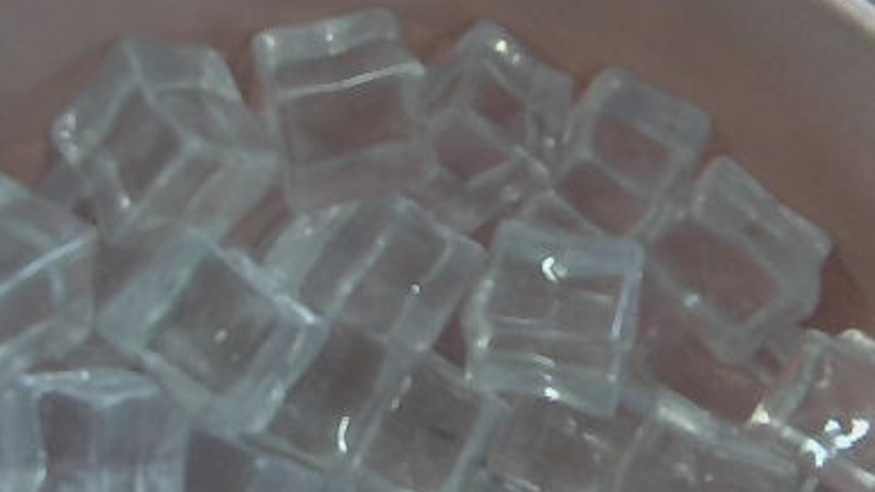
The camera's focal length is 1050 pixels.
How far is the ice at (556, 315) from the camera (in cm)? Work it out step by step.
Actual size ≈ 2.6 cm
Opposite edges: (469, 295), (633, 333)
Apparent size = √((633 − 469)² + (333 − 295)²) = 168 px
Depth = focal length × actual size ÷ apparent size = 1050 × 2.6 ÷ 168 = 16.2 cm
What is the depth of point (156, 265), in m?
0.146
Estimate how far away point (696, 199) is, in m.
0.167
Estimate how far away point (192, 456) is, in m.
0.153
